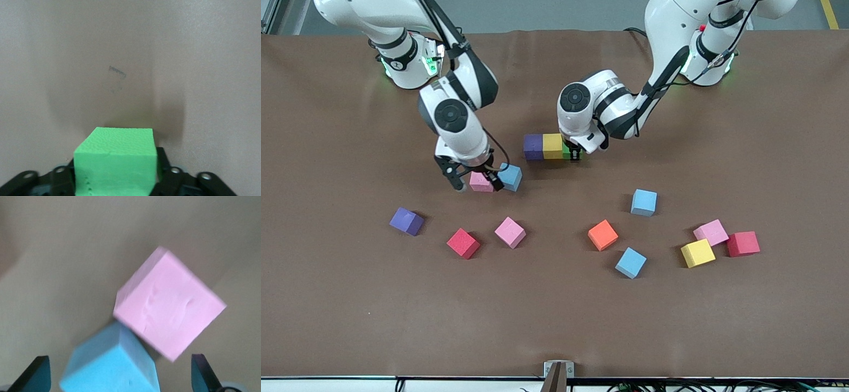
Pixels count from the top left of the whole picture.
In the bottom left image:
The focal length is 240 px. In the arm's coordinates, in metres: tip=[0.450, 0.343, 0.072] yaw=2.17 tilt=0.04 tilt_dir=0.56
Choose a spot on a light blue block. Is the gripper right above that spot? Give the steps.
Light blue block: pixel (113, 378)
Where the gripper would land: (122, 340)
Gap right in the picture ≈ -0.008 m
Gap up in the picture ≈ -0.030 m
Picture right, in the arm's axes = (cos(yaw), sin(yaw)) = (cos(2.17), sin(2.17)) = (-0.564, 0.826)
Picture up, in the arm's axes = (-sin(yaw), cos(yaw)) = (-0.826, -0.564)
Move = gap right × picture right + gap up × picture up = -0.008 × (-0.564, 0.826) + (-0.030) × (-0.826, -0.564) = (0.029, 0.010) m
Target = tip + move = (0.450, 0.343) + (0.029, 0.010) = (0.479, 0.353) m
Length of the move = √(0.029² + 0.010²) = 0.031 m
Lined up (within 0.02 m)? 0.031 ≥ 0.02, so no
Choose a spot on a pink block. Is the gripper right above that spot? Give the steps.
Pink block: pixel (169, 301)
Where the gripper would land: (122, 340)
Gap right in the picture ≈ 0.035 m
Gap up in the picture ≈ 0.034 m
Picture right, in the arm's axes = (cos(yaw), sin(yaw)) = (cos(2.17), sin(2.17)) = (-0.564, 0.826)
Picture up, in the arm's axes = (-sin(yaw), cos(yaw)) = (-0.826, -0.564)
Move = gap right × picture right + gap up × picture up = 0.035 × (-0.564, 0.826) + 0.034 × (-0.826, -0.564) = (-0.048, 0.010) m
Target = tip + move = (0.450, 0.343) + (-0.048, 0.010) = (0.402, 0.353) m
Length of the move = √((-0.048)² + 0.010²) = 0.049 m
Lined up (within 0.02 m)? 0.049 ≥ 0.02, so no
